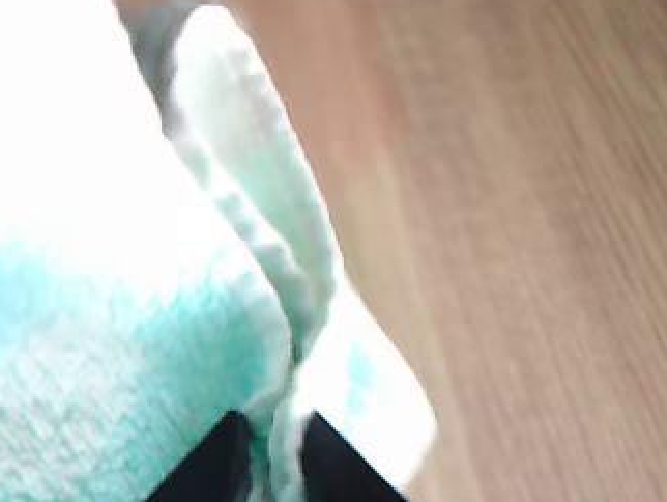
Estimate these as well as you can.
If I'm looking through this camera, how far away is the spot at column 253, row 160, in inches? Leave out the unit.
7.3
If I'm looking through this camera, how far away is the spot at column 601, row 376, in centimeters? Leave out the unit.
22.5
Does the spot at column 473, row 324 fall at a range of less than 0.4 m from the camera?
Yes.
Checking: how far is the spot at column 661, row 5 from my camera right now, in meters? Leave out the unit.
0.263
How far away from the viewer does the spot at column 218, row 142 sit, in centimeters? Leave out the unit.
18.4
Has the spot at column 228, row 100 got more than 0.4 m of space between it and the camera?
No.
